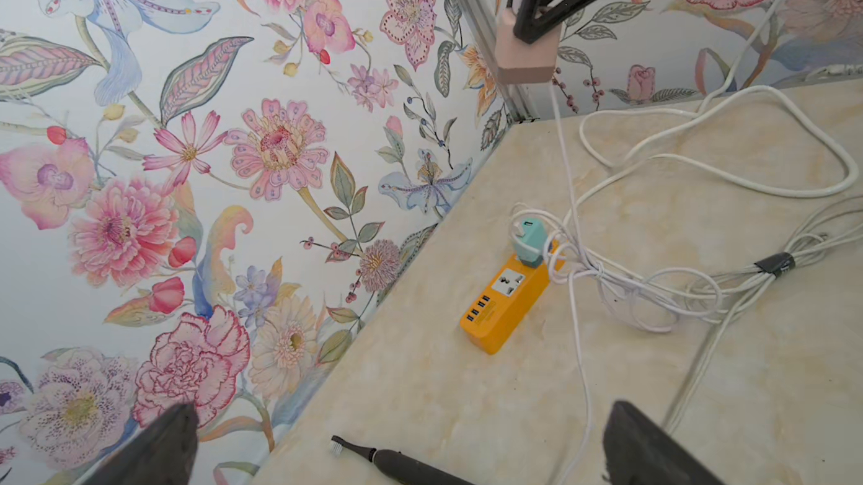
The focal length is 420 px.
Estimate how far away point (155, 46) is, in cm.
51.9
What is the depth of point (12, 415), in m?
0.436
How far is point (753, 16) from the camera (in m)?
0.593
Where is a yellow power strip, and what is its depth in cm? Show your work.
Location: (492, 318)
Endpoints: (473, 342), (531, 266)
Size in the image = √((531 − 473)² + (342 − 266)²) = 96 px
Actual size ≈ 11.5 cm
Distance from the camera = focal length × actual size / size in the image = 420 × 11.5 / 96 = 50.3 cm
